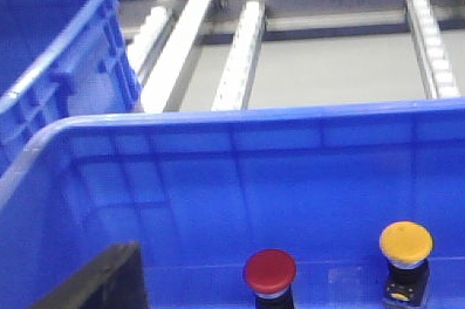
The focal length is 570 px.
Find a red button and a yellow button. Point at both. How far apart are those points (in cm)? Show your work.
Red button: at (269, 272), depth ≈ 41.4 cm
Yellow button: at (404, 240), depth ≈ 42.0 cm
Offset across the image ≈ 10.0 cm
Depth offset = 42.0 − 41.4 = 0.6 cm
Distance = √(offset across the image² + depth offset²) = √(10.0² + 0.6²) = 10.0 cm
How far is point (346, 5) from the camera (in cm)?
105.3
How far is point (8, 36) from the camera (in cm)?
75.2
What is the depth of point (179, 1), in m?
1.063
